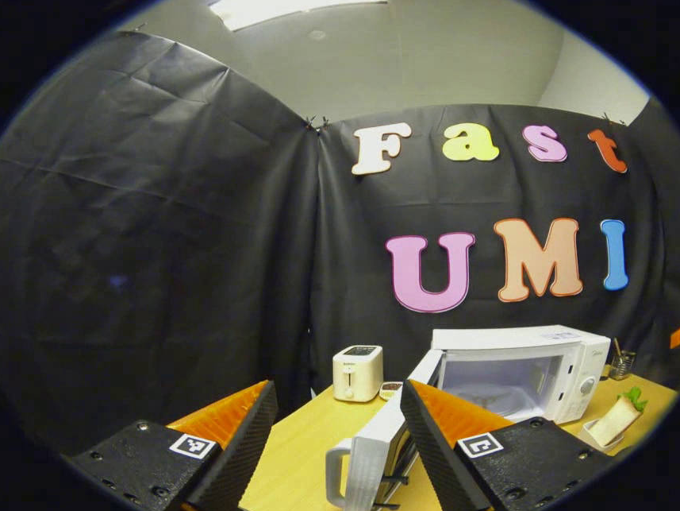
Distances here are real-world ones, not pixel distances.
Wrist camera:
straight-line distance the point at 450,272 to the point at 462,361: 41.6 centimeters
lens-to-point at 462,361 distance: 40.7 centimeters
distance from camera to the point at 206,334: 52.2 centimeters
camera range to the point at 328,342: 89.9 centimeters
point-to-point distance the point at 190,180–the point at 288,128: 61.5 centimeters
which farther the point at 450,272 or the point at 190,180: the point at 450,272
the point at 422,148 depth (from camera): 92.0 centimeters
